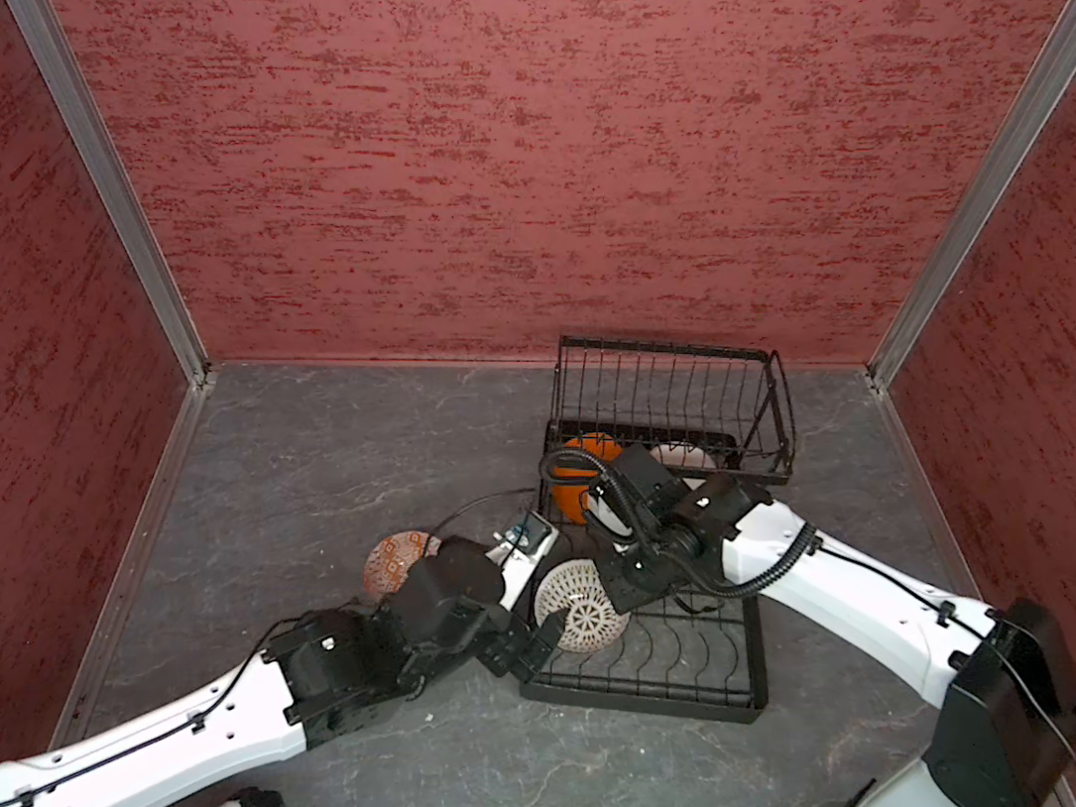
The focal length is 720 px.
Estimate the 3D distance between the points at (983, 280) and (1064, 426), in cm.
26.5
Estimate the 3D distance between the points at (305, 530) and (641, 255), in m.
0.645
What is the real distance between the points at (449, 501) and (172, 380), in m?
0.543
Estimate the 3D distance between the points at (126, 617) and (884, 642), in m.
0.907
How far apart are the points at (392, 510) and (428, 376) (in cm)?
28.3
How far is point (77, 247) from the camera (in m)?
0.944
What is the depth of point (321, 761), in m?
0.829
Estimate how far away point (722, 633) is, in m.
0.910
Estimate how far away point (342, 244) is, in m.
1.084
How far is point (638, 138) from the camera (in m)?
0.946
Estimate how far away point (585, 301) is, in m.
1.161
